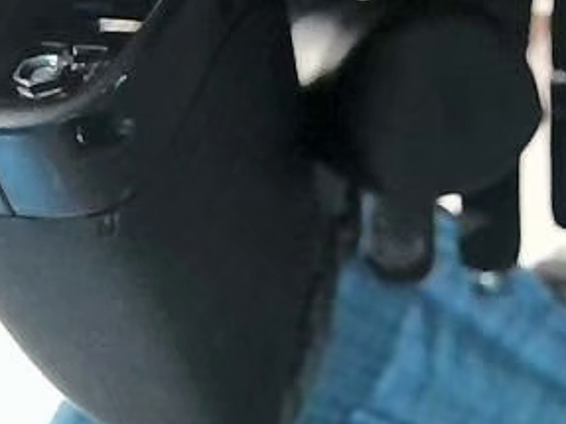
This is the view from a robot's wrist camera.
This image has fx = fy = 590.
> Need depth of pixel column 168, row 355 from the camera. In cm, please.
8.2
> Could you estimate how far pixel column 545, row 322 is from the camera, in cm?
27.7
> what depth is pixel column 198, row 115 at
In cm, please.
7.0
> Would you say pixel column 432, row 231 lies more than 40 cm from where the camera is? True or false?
false
